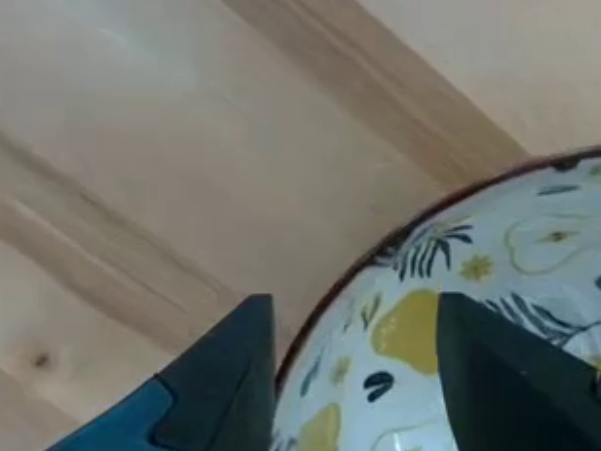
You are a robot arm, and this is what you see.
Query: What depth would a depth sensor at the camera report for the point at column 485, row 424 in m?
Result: 0.086 metres.
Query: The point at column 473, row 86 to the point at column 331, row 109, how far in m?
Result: 0.033 metres.
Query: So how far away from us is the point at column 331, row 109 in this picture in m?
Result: 0.145 metres.
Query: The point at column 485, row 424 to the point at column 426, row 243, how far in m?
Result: 0.058 metres.
